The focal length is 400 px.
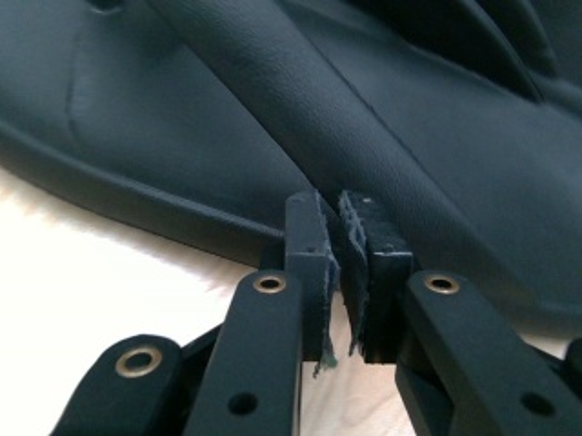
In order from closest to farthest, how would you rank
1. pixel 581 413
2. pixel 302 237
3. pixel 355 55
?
pixel 581 413, pixel 302 237, pixel 355 55

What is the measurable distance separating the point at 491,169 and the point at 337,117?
99mm

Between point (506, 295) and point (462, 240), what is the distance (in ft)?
0.070

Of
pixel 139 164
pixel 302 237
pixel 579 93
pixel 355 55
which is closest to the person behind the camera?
pixel 302 237

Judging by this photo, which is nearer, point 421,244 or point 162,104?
point 421,244

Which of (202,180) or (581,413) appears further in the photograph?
(202,180)

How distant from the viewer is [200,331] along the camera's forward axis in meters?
0.120

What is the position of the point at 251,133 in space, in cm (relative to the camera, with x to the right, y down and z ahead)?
(-1.2, -2.7, 12.4)

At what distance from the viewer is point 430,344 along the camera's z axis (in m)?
0.062

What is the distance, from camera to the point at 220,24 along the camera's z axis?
8.6 centimetres

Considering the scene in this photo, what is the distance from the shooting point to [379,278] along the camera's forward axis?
0.074 meters

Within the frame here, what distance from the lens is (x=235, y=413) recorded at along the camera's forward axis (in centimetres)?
4.9

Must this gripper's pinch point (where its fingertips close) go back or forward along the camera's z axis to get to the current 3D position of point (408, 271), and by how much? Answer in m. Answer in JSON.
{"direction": "back", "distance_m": 0.038}

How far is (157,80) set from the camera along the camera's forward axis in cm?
12.6

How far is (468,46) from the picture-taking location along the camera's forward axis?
17.6 cm

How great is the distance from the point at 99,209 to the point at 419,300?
0.324 feet

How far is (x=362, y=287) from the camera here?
7.7 cm

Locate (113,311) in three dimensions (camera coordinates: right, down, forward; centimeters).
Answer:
(-5.3, 2.8, 11.7)

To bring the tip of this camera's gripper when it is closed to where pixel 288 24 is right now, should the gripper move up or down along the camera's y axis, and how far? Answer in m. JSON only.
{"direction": "up", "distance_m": 0.049}

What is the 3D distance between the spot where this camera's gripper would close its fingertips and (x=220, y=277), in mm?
38

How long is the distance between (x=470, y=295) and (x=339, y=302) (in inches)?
2.21

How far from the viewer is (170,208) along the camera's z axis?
0.104 metres

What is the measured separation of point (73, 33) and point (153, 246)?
2.98 inches

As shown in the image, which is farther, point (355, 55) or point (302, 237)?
point (355, 55)

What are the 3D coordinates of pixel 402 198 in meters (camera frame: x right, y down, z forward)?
(0.027, -0.005, 0.094)

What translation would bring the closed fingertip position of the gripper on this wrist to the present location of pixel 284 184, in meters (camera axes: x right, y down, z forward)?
(-0.012, -0.016, 0.001)

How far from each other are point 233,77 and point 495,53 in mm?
141
